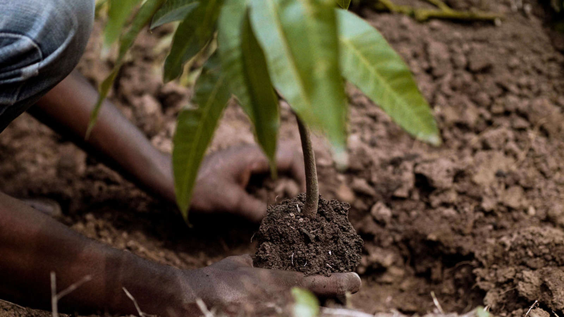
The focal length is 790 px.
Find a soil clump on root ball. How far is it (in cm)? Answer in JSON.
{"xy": [308, 238], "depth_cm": 81.9}
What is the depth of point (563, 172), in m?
1.072
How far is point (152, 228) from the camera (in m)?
1.115
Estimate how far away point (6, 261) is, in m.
0.777
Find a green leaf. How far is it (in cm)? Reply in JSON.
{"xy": [197, 132], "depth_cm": 65.2}
